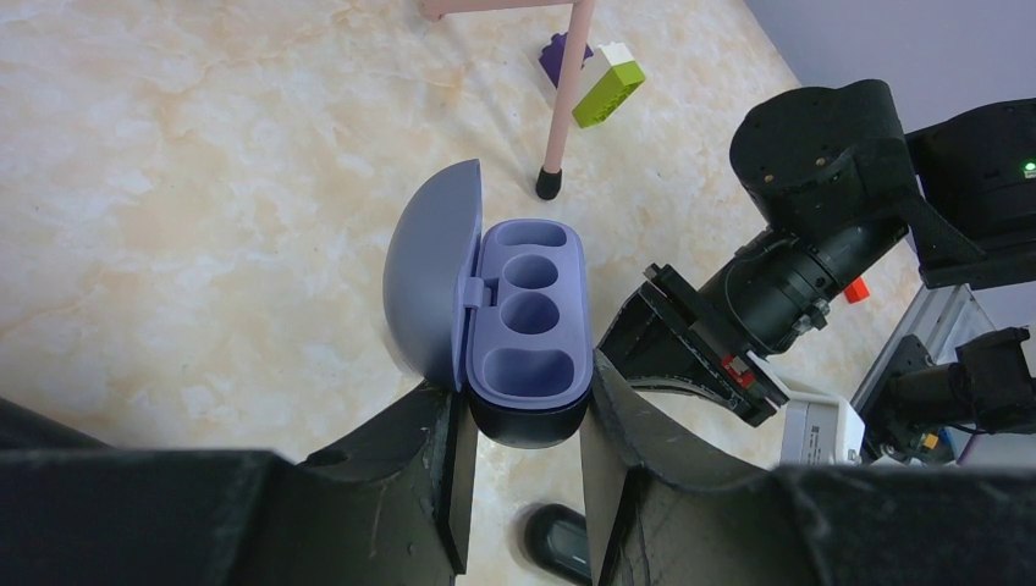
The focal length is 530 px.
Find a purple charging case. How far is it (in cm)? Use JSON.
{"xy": [486, 308], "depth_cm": 11.7}
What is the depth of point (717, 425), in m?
0.445
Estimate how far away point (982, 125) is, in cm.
25.6
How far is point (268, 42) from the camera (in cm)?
36.6
